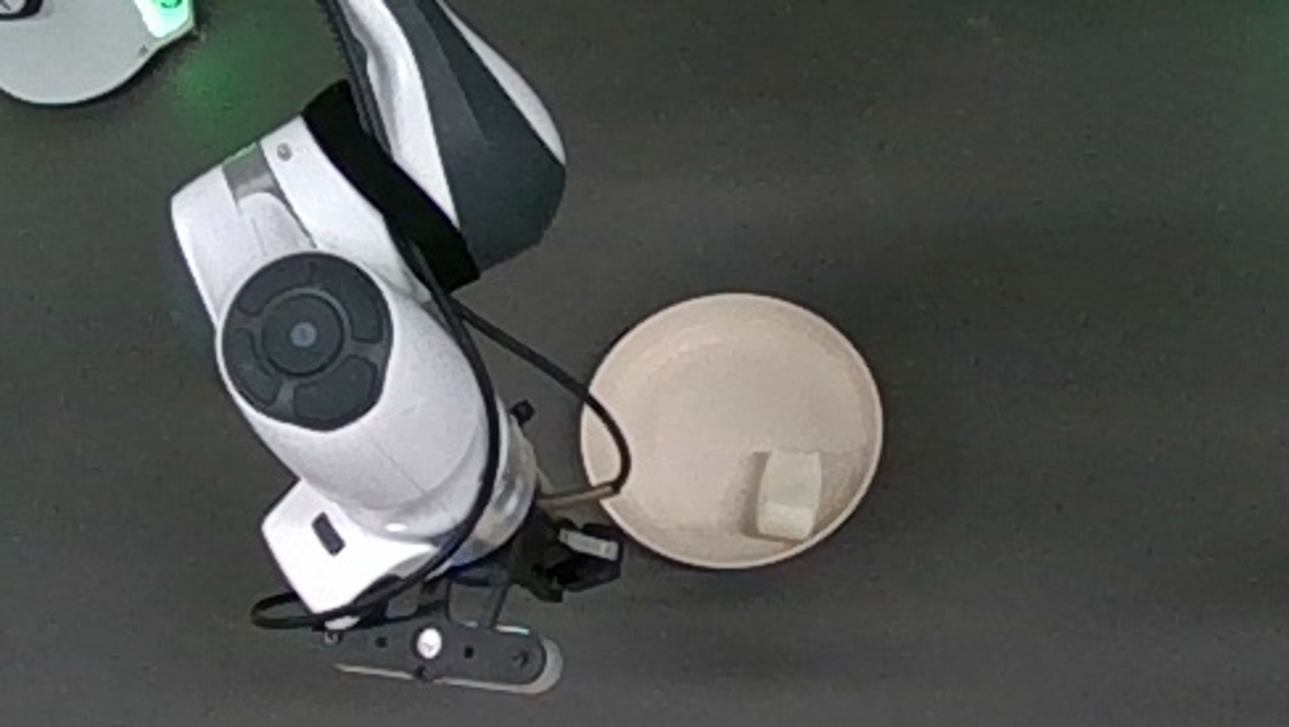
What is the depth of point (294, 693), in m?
1.103
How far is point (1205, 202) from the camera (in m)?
1.194
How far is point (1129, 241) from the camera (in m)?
1.192
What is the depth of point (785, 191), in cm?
120.8
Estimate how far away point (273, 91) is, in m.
1.261
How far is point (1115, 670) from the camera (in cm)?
108.5
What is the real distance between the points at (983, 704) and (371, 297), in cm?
54.7
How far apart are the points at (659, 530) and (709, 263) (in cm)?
20.4
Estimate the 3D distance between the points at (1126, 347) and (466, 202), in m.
0.581
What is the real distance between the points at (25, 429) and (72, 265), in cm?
13.0
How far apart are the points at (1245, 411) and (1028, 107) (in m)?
0.275
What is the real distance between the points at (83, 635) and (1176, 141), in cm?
82.1
